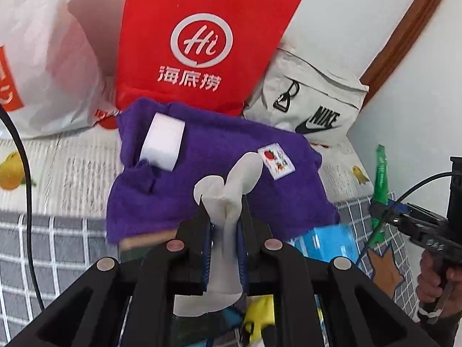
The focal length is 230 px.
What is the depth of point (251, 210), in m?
0.328
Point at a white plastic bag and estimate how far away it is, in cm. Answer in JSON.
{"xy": [61, 92], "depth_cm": 21.9}
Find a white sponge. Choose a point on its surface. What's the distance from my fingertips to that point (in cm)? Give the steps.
Where the fingertips would meet: at (221, 203), depth: about 13.1 cm
White sponge: at (161, 146), depth: about 29.8 cm
Forward = object depth - fingertip depth = 29.8 - 13.1 = 16.7 cm
Right of the fingertips: about -8.1 cm
Down from the fingertips: about -3.1 cm
Straight-line distance = sqrt(forward^2 + right^2 + down^2) = sqrt(16.7^2 + (-8.1)^2 + (-3.1)^2) = 18.8 cm
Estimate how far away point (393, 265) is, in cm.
35.8
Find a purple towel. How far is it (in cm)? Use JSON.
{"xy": [149, 198], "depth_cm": 25.0}
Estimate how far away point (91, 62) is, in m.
0.264
